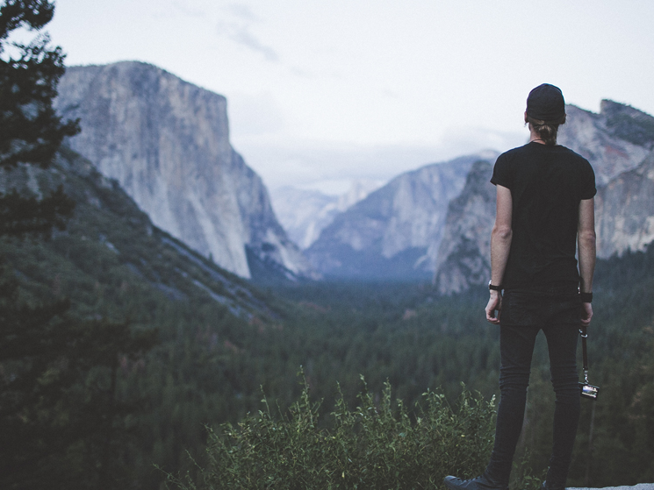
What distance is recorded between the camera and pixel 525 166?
3.38 m

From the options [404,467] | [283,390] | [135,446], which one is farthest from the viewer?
[283,390]

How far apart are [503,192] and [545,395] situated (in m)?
38.9

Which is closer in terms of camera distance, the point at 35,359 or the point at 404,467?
the point at 404,467

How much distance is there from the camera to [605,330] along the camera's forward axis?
75508 mm

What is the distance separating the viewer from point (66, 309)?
444 inches

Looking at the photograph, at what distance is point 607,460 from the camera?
81.6ft

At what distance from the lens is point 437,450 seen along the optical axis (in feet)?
14.4

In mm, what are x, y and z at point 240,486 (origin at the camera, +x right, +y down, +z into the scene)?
(-748, 2110, 4143)

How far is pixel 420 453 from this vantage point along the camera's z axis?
14.2 feet

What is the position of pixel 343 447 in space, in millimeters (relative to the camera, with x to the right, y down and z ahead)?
(155, 1846, 4310)

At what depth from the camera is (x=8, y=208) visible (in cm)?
979

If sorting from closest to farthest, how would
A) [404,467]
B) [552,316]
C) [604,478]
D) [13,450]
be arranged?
[552,316], [404,467], [13,450], [604,478]

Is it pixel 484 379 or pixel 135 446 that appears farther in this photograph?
pixel 484 379

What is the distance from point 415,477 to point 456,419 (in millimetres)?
738

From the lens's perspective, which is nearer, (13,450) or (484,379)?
(13,450)

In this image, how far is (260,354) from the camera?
77.0 metres

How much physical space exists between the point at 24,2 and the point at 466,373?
63067 mm

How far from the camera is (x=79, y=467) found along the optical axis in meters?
17.6

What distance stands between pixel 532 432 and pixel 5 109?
33347mm

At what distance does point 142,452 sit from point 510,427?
42.7 metres

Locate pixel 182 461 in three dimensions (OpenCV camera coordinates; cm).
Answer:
(-967, 1452, 3180)

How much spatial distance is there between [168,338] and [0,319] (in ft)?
216
